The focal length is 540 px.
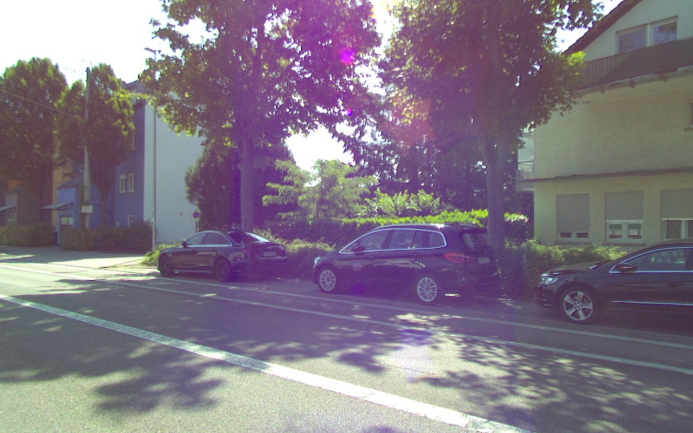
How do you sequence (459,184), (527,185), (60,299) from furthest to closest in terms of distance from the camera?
(459,184) > (527,185) > (60,299)

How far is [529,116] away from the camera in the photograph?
39.6 ft

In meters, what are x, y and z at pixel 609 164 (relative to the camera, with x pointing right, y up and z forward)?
(9.09, 1.75, 18.54)

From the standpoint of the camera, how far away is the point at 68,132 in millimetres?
32077

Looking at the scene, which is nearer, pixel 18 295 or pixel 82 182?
pixel 18 295

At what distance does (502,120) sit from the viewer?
12794 mm

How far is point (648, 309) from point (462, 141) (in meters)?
27.2

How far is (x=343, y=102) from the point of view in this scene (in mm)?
19089

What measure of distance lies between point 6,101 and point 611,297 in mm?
41195

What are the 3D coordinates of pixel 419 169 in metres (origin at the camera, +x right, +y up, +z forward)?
(5.46, 3.36, 40.01)

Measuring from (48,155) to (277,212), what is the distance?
933 inches

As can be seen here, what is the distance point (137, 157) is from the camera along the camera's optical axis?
116ft

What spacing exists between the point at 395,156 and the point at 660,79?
22.5 m

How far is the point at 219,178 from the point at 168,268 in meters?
8.76

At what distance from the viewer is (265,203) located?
74.6ft

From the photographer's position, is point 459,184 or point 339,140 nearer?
point 459,184

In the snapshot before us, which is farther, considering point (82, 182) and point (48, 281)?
point (82, 182)

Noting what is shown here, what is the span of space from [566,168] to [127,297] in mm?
15553

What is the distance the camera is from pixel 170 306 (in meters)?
10.1

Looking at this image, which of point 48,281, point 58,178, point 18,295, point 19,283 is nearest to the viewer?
point 18,295

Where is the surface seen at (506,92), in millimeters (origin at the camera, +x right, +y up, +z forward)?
(3549, 2686, 11896)

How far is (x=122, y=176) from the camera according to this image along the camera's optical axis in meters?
36.6

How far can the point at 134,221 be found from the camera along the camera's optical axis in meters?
35.3
